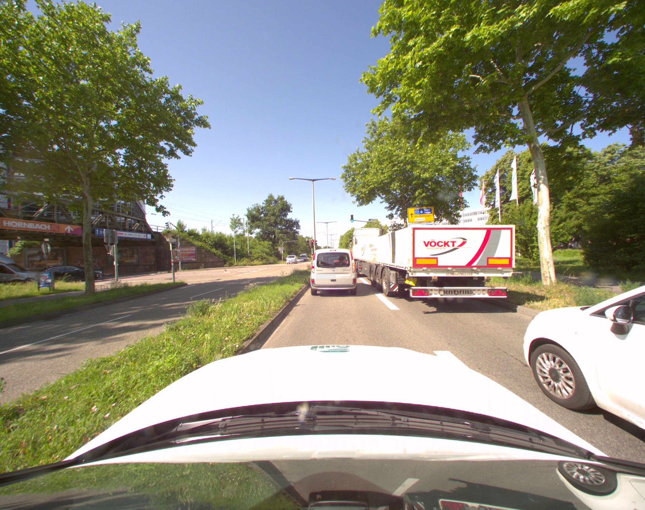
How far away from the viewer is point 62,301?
1036cm

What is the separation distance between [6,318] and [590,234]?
78.7 feet

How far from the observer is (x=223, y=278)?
20939 mm

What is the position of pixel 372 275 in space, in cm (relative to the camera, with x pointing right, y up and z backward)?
(219, -102, -1155)

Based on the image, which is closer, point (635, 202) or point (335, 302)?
point (335, 302)

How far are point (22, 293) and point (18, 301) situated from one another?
7.97 feet

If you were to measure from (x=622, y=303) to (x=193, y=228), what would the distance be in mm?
53800

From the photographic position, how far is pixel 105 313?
802cm

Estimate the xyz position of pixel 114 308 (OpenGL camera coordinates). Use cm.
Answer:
(-788, -202, -895)

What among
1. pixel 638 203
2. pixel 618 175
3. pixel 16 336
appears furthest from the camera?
pixel 618 175

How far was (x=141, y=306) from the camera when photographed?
8.89 metres

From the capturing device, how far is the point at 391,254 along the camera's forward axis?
770cm

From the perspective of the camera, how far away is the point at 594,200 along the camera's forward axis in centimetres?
1835

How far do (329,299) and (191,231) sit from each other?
155 feet

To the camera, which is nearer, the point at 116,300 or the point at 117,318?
the point at 117,318

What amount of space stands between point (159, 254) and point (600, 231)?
5096 cm

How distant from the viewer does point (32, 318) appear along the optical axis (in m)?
7.45

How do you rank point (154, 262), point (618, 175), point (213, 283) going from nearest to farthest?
1. point (213, 283)
2. point (618, 175)
3. point (154, 262)

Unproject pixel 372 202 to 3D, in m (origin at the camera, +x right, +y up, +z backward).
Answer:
(4.05, 4.55, -21.61)

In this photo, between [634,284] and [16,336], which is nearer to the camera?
[634,284]

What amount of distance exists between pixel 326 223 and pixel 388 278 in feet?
184

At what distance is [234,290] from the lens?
1195 centimetres

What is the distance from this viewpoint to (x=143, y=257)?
3952 centimetres
